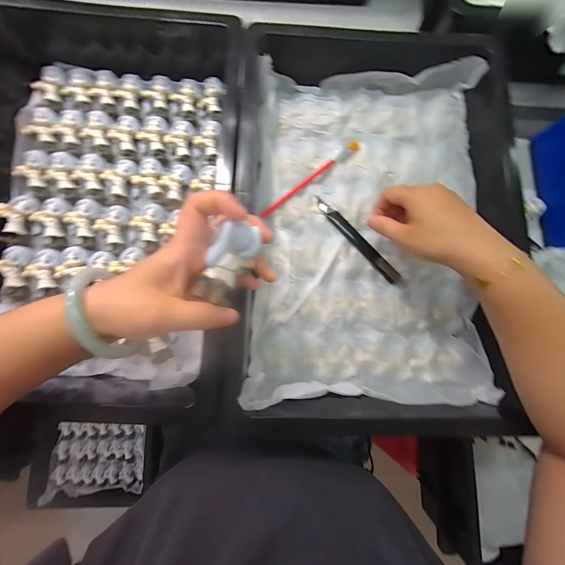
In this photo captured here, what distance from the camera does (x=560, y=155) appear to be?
1.087 ft

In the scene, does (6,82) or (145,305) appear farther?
(6,82)

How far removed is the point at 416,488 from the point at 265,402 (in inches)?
23.30

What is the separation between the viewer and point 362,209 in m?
0.312

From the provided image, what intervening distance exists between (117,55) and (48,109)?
128mm

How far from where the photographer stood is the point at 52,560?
0.149m

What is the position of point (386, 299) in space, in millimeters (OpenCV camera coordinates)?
(130, 21, 301)

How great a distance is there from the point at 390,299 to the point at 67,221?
0.415m

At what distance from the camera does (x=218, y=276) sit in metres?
0.159

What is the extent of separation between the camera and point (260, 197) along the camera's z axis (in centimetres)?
30.4

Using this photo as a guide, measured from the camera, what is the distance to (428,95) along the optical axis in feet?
1.074

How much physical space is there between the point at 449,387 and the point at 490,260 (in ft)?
0.555

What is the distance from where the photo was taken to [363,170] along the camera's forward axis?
32.3cm

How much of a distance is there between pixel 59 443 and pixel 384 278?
0.993m

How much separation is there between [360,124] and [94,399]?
48.7 cm

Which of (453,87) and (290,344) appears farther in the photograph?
(453,87)

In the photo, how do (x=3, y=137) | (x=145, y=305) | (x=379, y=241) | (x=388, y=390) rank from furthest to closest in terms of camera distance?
(x=3, y=137)
(x=379, y=241)
(x=388, y=390)
(x=145, y=305)

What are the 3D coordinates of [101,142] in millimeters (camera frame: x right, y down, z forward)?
(-242, -187, 323)

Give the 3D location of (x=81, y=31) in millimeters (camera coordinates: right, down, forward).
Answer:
(-277, -346, 333)

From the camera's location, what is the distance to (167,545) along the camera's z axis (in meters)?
0.158

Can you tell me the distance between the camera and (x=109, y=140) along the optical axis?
0.329 m

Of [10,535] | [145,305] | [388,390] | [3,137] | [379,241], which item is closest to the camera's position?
[145,305]

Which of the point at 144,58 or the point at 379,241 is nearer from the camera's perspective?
the point at 379,241
